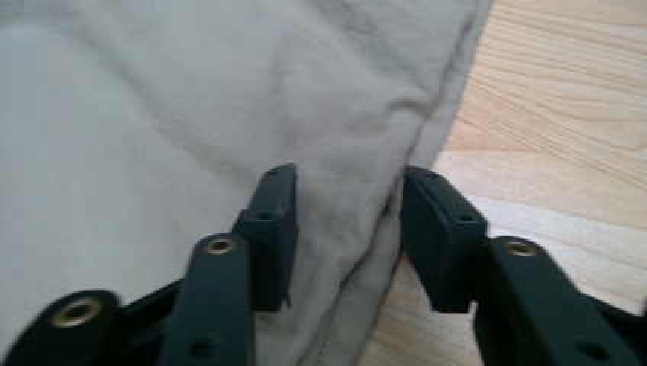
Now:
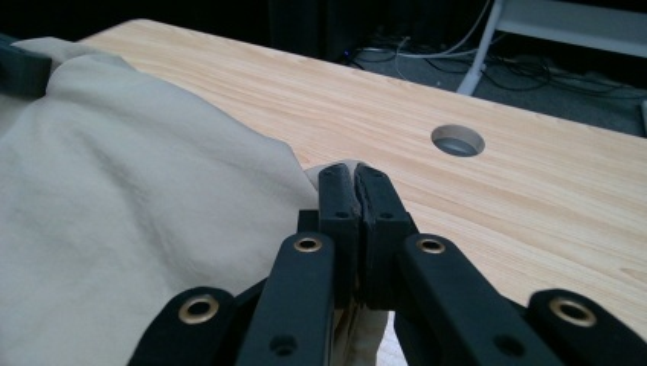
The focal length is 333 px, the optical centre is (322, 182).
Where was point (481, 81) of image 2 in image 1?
out of view
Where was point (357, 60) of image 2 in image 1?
out of view
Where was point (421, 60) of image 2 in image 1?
out of view
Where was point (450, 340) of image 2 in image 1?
on the gripper
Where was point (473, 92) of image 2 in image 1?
out of view
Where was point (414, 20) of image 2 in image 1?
out of view
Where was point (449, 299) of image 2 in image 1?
on the gripper
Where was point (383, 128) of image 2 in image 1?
out of view
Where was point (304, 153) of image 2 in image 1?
out of view
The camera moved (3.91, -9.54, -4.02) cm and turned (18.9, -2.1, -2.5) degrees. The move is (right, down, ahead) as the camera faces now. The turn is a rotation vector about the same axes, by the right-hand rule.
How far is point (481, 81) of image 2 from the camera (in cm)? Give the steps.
Same point in image 1: out of view, so can't triangulate
Depth ≈ 167.6 cm
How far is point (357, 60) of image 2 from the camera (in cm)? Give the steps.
Same point in image 1: out of view, so can't triangulate
Depth ≈ 183.1 cm
